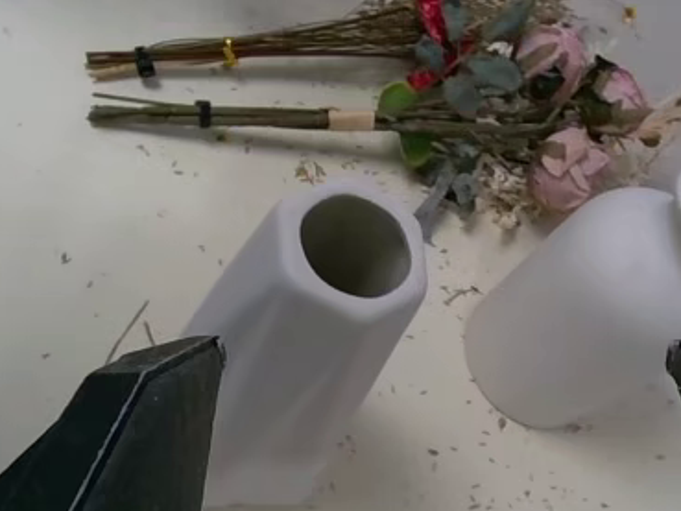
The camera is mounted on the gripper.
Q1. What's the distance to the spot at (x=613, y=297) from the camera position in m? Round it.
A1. 0.27 m

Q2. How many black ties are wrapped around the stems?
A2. Two black ties

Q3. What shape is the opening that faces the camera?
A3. The opening is roughly round.

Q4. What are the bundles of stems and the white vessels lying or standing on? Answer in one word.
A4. Table

